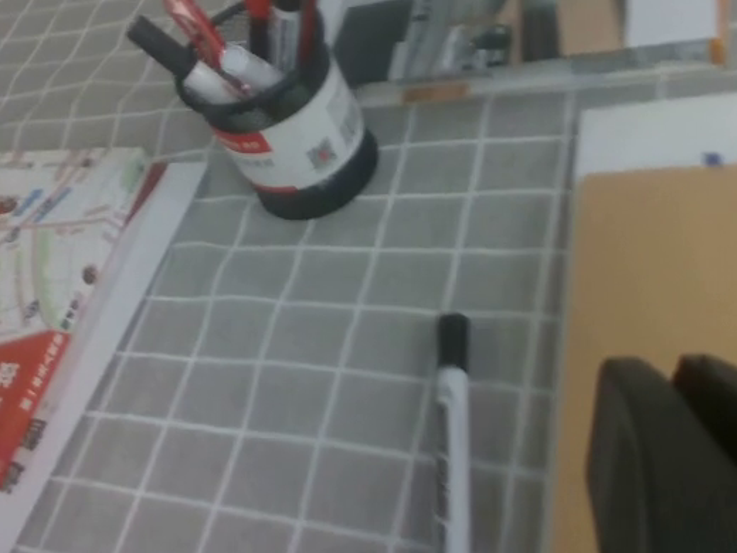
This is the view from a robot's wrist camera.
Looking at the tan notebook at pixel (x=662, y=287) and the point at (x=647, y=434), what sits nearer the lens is the point at (x=647, y=434).
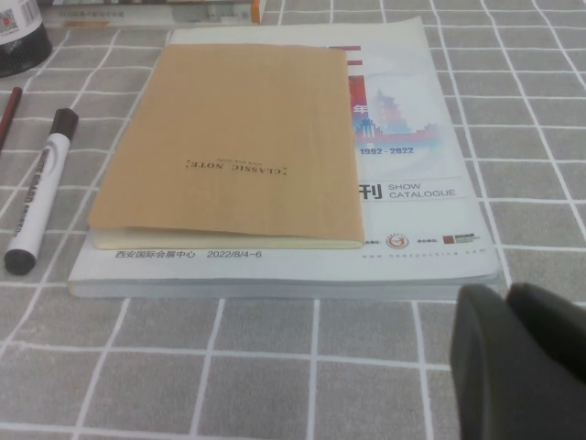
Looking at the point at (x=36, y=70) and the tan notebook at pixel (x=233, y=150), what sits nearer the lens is the tan notebook at pixel (x=233, y=150).
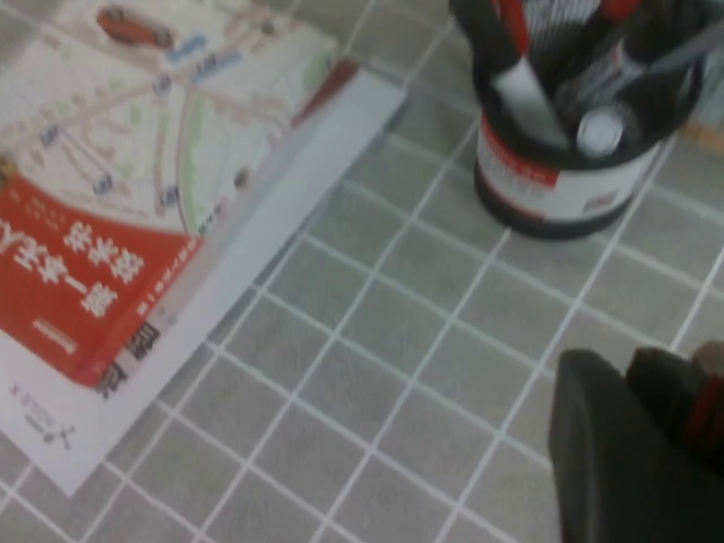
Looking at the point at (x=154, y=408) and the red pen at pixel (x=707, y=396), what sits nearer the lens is the red pen at pixel (x=707, y=396).
